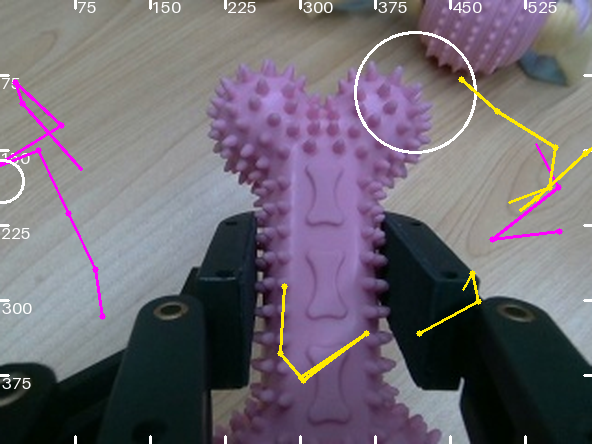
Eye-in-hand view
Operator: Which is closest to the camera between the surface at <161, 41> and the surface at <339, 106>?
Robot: The surface at <339, 106>.
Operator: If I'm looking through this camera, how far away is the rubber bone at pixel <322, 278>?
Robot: 0.076 m.
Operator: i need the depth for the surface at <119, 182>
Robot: 0.180 m.
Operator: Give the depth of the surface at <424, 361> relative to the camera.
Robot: 0.075 m.
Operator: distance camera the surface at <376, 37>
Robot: 0.218 m.
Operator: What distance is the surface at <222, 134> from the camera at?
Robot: 0.090 m.
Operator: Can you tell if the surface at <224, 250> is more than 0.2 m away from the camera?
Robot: No.
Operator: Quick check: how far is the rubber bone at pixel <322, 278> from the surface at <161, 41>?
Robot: 0.186 m.
